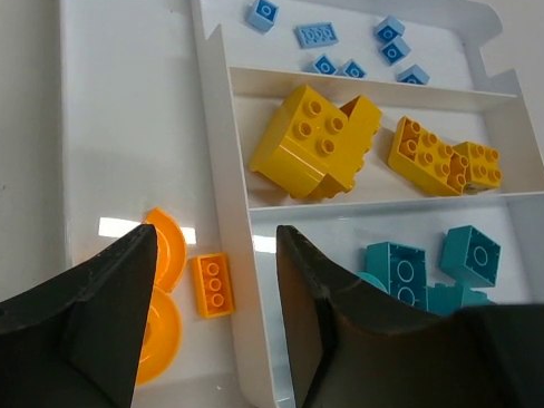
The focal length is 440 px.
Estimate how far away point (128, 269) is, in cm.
11.4
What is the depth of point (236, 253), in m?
0.222
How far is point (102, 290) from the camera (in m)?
0.091
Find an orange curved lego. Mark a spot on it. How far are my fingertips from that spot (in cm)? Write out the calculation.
Where the fingertips would meet: at (221, 234), depth ≈ 14.9 cm
Orange curved lego: at (163, 330), depth ≈ 21.3 cm
Forward = object depth - fingertip depth = 21.3 - 14.9 = 6.4 cm
Right of the fingertips ≈ -3.1 cm
Down from the fingertips ≈ 5.4 cm
Distance = sqrt(forward^2 + right^2 + down^2) = sqrt(6.4^2 + (-3.1)^2 + 5.4^2) = 8.9 cm
